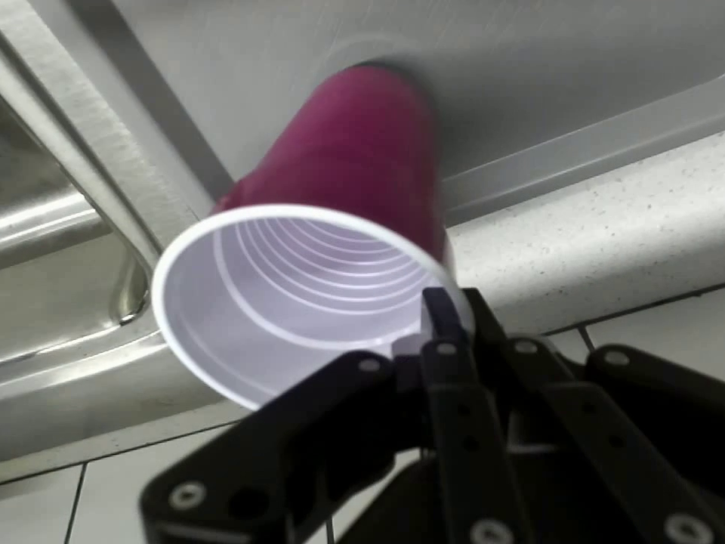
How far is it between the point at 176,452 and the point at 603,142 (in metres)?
0.371

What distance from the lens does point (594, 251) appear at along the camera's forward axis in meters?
0.347

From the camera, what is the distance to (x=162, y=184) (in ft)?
0.859

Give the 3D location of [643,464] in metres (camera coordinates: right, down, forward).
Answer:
(0.041, 0.028, 0.082)

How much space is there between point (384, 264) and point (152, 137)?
0.112m

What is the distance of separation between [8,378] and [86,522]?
0.437 feet

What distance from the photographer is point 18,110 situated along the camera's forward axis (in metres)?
0.236

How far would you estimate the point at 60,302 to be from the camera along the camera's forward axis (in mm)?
371

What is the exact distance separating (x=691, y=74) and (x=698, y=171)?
7.0cm

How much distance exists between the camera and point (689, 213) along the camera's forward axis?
1.099 feet

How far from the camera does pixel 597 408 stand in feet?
0.312

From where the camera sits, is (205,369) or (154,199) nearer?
(205,369)

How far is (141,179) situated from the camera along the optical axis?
0.260 meters

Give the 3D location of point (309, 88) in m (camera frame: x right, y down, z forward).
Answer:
(-0.023, -0.080, 0.240)

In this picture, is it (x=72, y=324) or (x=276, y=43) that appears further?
(x=72, y=324)

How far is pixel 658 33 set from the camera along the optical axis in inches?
9.63

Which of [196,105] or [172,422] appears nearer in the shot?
[196,105]
